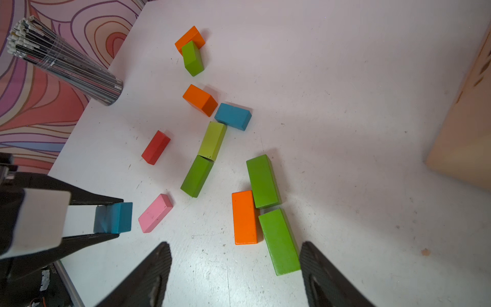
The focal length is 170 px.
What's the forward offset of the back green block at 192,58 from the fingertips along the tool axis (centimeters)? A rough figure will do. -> 33 centimeters
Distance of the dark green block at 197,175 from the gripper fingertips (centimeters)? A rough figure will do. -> 20 centimeters
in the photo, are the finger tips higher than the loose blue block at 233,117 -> no
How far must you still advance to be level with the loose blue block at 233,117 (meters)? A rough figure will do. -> 0.22 meters
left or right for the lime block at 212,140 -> left
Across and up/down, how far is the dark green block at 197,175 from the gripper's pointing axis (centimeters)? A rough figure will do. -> left by 7 centimeters, down by 7 centimeters
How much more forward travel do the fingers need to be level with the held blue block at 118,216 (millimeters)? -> 77 millimeters
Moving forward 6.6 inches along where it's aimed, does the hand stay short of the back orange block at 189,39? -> yes
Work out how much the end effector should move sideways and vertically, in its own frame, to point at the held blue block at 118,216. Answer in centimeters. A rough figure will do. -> left by 13 centimeters, down by 6 centimeters
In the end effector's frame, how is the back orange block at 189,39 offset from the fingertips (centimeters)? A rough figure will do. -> left by 11 centimeters, up by 13 centimeters, forward by 38 centimeters
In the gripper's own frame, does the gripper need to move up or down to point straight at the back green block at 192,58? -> up
